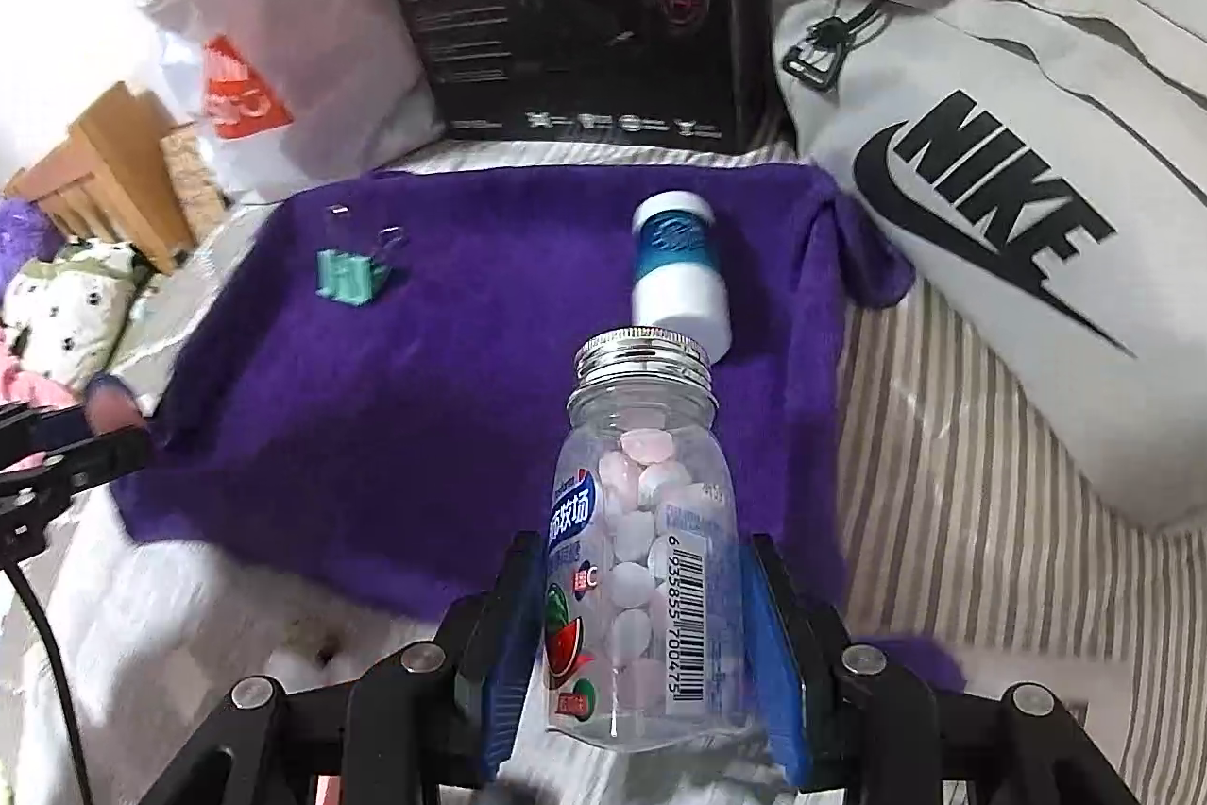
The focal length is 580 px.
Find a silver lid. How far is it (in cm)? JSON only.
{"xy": [639, 352], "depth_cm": 11.5}
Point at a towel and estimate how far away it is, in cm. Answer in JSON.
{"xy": [372, 451], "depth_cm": 23.6}
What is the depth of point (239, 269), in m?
0.28
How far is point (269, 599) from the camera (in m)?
0.21
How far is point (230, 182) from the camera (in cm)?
37.3
